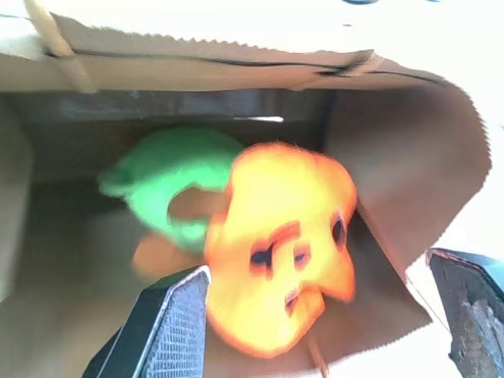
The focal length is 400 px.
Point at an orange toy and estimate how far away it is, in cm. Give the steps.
Pixel: (276, 250)
Endpoints: (205, 248), (347, 251)
Size in pixels = sqrt((347 - 205)^2 + (251 - 248)^2) = 142 px
Physical size ≈ 6.3 cm
Distance from the camera = focal length * physical size / size in pixels = 400 * 6.3 / 142 = 17.7 cm
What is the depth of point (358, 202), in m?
0.198
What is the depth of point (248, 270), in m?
0.161
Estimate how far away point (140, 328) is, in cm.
7.0
